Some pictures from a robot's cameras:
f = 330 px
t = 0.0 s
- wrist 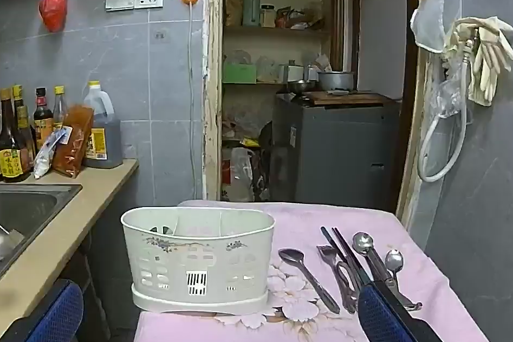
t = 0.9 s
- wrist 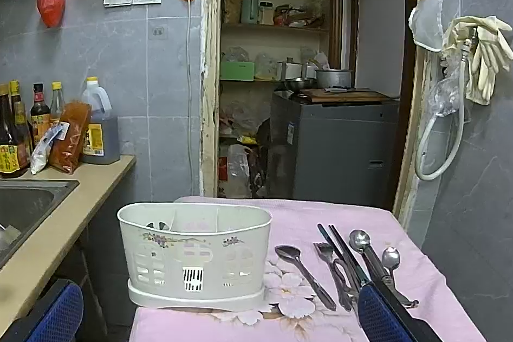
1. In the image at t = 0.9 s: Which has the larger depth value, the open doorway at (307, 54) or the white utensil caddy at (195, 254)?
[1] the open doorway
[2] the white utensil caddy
1
